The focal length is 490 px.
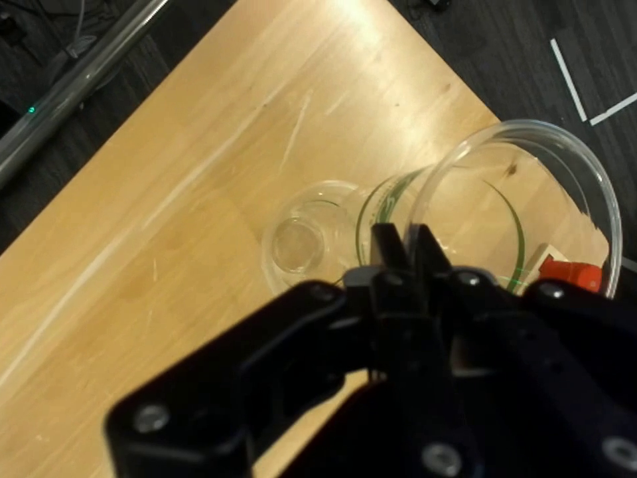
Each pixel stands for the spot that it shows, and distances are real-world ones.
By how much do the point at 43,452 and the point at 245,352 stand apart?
1.266 ft

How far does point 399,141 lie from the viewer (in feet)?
1.539

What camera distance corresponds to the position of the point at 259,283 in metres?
0.435

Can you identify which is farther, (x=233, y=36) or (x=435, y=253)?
(x=233, y=36)

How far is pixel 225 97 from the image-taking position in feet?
1.406

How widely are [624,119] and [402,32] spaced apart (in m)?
1.850

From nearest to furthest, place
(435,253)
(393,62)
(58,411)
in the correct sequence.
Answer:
(435,253), (58,411), (393,62)

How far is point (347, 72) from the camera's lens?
0.456m

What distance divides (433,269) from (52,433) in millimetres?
382

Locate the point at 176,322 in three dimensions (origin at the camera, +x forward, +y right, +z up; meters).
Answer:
(0.417, -0.120, -0.071)

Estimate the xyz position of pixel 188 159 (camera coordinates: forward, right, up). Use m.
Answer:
(0.421, -0.111, 0.068)

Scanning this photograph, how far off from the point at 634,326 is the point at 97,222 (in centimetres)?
38.9

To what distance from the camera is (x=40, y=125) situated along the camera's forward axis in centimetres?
40.6

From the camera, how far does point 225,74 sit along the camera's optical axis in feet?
1.406

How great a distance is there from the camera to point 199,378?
0.090 metres

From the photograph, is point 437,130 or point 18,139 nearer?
point 18,139

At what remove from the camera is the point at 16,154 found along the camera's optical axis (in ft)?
1.325

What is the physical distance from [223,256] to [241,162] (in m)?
0.084

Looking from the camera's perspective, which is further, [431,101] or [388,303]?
[431,101]

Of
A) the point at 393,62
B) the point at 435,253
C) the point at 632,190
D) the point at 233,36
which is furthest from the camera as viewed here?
the point at 632,190

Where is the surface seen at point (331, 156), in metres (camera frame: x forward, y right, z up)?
(0.452, 0.012, 0.077)

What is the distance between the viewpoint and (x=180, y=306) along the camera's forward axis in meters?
0.417

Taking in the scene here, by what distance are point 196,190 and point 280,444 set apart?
1.115ft
